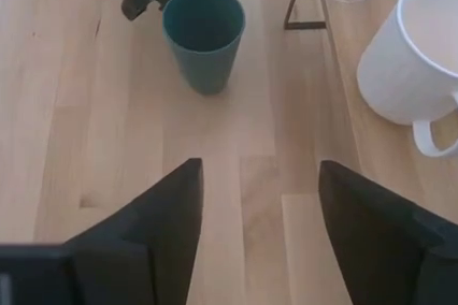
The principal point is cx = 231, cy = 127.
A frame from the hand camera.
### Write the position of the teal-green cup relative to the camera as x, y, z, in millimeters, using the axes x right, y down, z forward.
(-31, -130, 394)

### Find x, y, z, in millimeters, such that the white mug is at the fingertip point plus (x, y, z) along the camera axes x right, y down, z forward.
(150, -78, 145)

